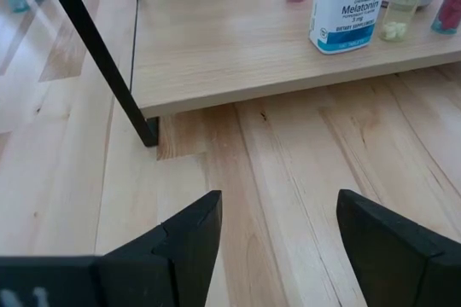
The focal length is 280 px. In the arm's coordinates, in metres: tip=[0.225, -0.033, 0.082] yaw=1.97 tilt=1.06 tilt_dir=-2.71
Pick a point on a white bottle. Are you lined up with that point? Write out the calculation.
White bottle: at (343, 18)
Spot straight below the gripper: (283, 276)
Error right in the image ≈ 0.055 m
Error up in the image ≈ 0.164 m
Image right, in the arm's axes = (cos(yaw), sin(yaw)) = (cos(1.97), sin(1.97)) = (-0.389, 0.921)
Image up, in the arm's axes = (-sin(yaw), cos(yaw)) = (-0.921, -0.389)
Move = error right × image right + error up × image up = 0.055 × (-0.389, 0.921) + 0.164 × (-0.921, -0.389) = (-0.172, -0.013) m
New position = tip + move = (0.225, -0.033) + (-0.172, -0.013) = (0.053, -0.046) m
Length of the move = √((-0.172)² + (-0.013)²) = 0.172 m
Lined up (within 0.02 m)? 0.172 ≥ 0.02, so no
